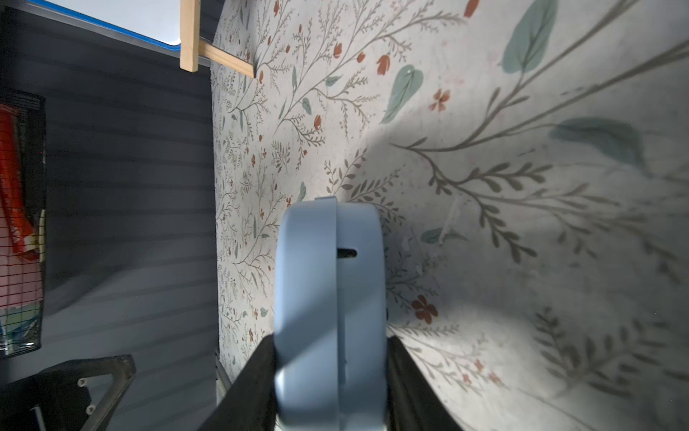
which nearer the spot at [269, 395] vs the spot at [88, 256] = the spot at [269, 395]
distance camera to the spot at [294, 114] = 0.254 m
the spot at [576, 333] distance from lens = 0.084 m
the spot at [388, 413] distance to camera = 0.080 m
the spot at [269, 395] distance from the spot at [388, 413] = 0.040 m
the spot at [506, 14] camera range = 0.100 m
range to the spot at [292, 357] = 0.080 m
